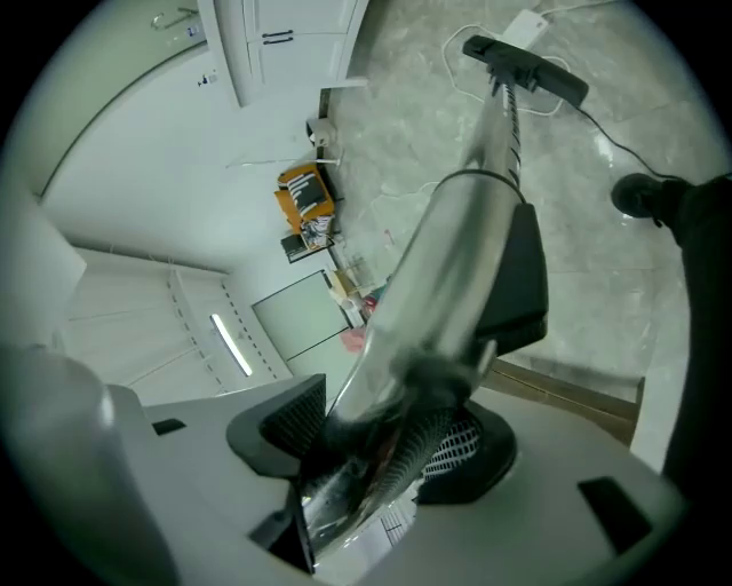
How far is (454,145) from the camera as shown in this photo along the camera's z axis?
55.5 centimetres

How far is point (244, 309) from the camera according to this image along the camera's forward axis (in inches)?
153.01

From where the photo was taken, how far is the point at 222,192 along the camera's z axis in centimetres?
147.7

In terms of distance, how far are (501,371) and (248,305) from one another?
16.206 ft

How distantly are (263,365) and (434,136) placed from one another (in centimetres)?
501.5

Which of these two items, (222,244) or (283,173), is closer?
(283,173)

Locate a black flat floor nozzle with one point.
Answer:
(525, 65)

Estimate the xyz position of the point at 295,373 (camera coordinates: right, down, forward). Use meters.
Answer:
(-2.028, 2.264, 4.384)

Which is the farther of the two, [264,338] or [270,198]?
[264,338]

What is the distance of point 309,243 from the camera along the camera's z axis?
3.009 m

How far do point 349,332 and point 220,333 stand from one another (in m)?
2.858

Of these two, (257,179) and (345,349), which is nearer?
(257,179)

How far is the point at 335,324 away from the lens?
4.668 metres

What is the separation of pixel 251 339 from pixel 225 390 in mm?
1980

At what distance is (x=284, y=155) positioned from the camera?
1.492m

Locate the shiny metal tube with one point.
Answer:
(458, 251)

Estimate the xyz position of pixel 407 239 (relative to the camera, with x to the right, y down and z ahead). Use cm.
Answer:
(30.0, -40.2, 126.1)

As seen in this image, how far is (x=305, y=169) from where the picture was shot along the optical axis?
1762 millimetres

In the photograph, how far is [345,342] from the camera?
14.925 ft
